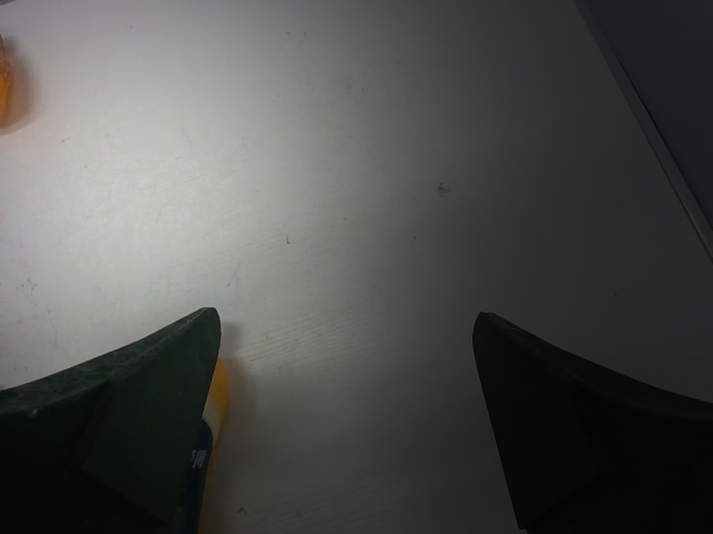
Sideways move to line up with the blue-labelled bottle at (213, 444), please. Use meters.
left 0.102

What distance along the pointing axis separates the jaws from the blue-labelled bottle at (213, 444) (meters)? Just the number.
0.026

